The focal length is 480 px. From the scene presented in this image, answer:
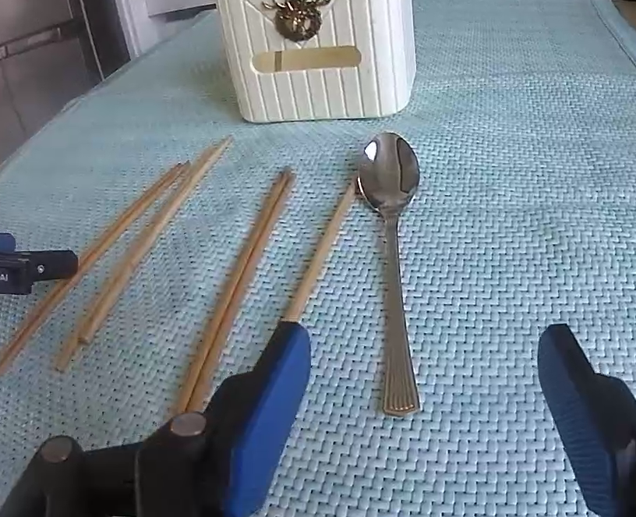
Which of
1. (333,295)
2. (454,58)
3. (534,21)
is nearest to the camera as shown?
(333,295)

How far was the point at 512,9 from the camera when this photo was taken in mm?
600

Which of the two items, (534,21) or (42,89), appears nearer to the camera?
(534,21)

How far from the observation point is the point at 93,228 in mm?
356

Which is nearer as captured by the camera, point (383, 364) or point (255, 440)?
point (255, 440)

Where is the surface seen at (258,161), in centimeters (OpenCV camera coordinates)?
(-4.8, -7.5, 37.2)

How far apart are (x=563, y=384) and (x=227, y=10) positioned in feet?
1.244

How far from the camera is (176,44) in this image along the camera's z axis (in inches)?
28.55

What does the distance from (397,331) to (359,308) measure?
2.7 centimetres

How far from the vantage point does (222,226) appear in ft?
1.037

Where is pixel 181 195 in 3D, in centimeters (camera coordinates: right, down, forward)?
(-10.6, -4.5, 35.7)

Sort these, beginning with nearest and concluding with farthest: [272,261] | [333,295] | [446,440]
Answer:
[446,440] → [333,295] → [272,261]

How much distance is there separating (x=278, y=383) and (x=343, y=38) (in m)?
0.323

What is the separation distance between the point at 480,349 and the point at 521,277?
53mm

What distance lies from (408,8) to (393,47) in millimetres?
58

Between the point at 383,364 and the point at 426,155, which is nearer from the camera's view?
the point at 383,364

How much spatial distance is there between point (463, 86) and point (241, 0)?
221 millimetres

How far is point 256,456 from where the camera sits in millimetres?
83

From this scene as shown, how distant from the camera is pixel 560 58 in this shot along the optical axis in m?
0.443

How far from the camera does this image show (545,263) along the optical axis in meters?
0.241

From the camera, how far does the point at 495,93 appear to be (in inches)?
15.65

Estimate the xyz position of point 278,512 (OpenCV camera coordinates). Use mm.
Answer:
(-20, 102, 174)

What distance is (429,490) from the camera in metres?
0.169
